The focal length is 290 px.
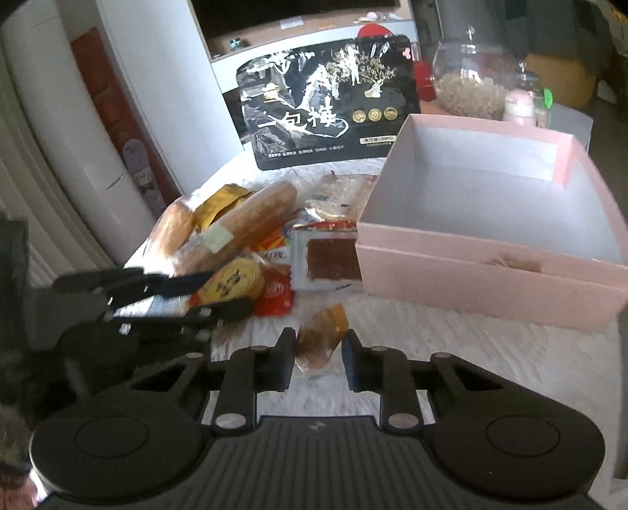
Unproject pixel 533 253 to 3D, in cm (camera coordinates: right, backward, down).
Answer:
(12.6, -13.6, -0.7)

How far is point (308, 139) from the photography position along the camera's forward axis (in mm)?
365

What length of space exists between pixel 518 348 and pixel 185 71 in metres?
1.673

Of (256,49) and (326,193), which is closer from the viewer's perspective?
(326,193)

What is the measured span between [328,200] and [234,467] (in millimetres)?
255

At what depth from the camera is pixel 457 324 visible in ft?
0.598

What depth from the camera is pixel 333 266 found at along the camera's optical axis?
0.233 metres

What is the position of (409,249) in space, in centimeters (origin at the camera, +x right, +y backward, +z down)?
(5.6, -17.3, -1.0)

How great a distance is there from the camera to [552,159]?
0.232 m

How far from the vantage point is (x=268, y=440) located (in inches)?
1.97

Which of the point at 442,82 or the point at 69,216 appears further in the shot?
the point at 69,216

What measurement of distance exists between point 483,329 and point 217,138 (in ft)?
5.418

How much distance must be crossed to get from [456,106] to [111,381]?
0.920 m

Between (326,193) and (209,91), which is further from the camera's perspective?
(209,91)

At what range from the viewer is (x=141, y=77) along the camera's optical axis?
1.045 metres

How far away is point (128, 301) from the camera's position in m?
0.185

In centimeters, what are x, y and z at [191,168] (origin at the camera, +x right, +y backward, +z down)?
(-70.4, -148.1, -54.5)

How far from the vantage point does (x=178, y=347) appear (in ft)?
0.441

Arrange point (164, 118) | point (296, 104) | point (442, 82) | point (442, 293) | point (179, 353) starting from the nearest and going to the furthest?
1. point (179, 353)
2. point (442, 293)
3. point (296, 104)
4. point (442, 82)
5. point (164, 118)

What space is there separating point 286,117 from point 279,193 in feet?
0.441

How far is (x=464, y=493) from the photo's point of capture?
33mm

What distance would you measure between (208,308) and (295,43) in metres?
1.896

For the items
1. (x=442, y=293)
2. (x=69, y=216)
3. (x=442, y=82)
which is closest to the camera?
(x=442, y=293)
